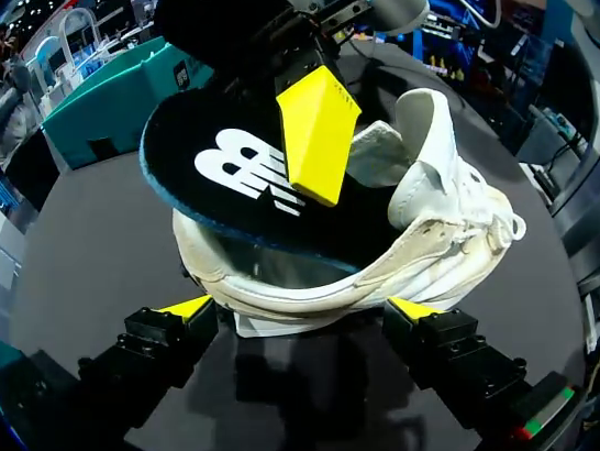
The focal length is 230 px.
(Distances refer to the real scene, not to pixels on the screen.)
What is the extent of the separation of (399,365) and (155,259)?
0.247 meters

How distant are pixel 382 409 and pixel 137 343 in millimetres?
174

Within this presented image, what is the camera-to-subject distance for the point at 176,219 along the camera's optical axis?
9.5 cm

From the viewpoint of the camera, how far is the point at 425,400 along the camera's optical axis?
12.7 cm

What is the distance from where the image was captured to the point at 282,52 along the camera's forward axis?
0.094 meters

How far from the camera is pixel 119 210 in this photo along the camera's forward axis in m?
0.243

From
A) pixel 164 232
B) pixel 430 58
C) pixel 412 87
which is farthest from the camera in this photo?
pixel 430 58

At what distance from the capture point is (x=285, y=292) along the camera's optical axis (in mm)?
106

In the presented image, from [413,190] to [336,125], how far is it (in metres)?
0.040

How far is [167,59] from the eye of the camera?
251mm

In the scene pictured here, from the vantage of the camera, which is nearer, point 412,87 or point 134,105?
point 134,105

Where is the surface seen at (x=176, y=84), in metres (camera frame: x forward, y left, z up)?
(0.297, 0.211, 0.233)

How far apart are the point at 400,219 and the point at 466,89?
3.583 meters

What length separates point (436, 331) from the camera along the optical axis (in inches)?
2.49

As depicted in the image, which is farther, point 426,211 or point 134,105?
point 134,105

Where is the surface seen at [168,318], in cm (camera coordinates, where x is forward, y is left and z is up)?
(6.5, 4.5, -3.2)

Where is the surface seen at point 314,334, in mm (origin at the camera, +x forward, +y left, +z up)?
(169, -11, -86)

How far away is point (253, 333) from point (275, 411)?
0.221 feet

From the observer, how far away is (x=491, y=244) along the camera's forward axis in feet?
0.451

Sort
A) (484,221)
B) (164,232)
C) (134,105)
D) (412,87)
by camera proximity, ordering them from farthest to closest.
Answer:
(412,87) > (134,105) > (164,232) > (484,221)

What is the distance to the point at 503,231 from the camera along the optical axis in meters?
0.132

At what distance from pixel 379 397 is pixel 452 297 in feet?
0.321
